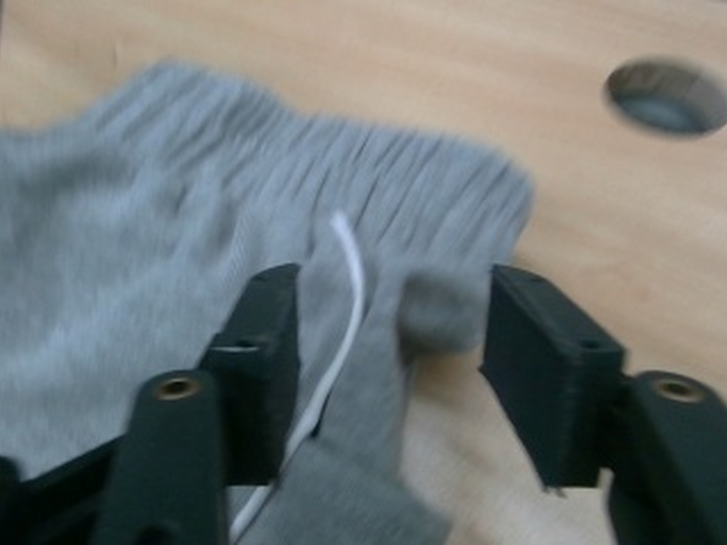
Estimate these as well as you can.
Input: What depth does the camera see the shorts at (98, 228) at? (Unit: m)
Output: 0.174 metres.
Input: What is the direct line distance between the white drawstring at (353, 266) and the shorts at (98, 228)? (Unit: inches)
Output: 3.8 inches.
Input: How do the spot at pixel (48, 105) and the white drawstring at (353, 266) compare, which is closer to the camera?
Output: The white drawstring at (353, 266).
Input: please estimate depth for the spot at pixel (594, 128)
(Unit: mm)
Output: 202 millimetres.
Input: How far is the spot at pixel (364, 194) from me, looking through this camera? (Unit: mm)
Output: 165 millimetres.
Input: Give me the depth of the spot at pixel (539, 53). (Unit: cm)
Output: 22.9 centimetres.
